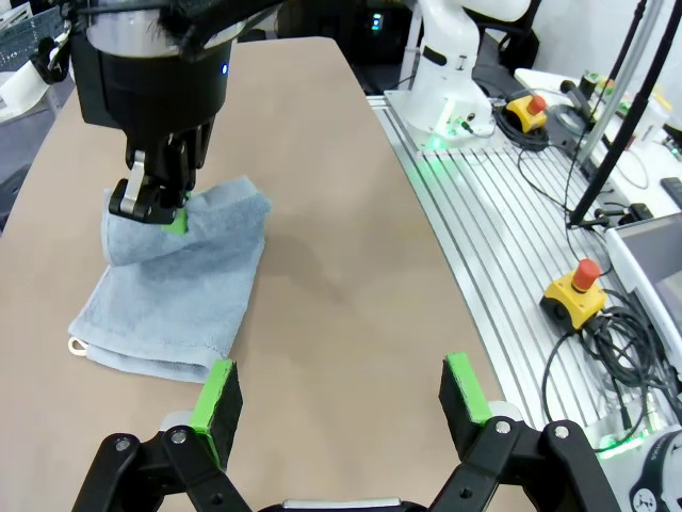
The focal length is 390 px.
How much farther into the scene does the spot at pixel (593, 409) lie than the spot at pixel (294, 395)? [cm]
Approx. 12.9 cm.
How much farther into the scene does the spot at pixel (379, 41) lie than the spot at pixel (44, 485)? [cm]
Approx. 178.2 cm.
How much farther into the scene does the spot at pixel (638, 49) lie than the spot at pixel (394, 436)? [cm]
Approx. 17.2 cm.
how far away is the spot at pixel (268, 97) from the camera in this shot
[cm]
Approx. 60.5 cm.
What's the straight distance from the spot at pixel (638, 49) over to the spot at pixel (394, 436)? [cm]
Approx. 77.2 cm.
Find the distance between the spot at pixel (593, 409) and the spot at pixel (294, 395). [cm]
Approx. 44.3 cm.
Please compute the straight-line distance between the spot at pixel (44, 485) and the spot at pixel (379, 41). [cm]
Approx. 240.1 cm.
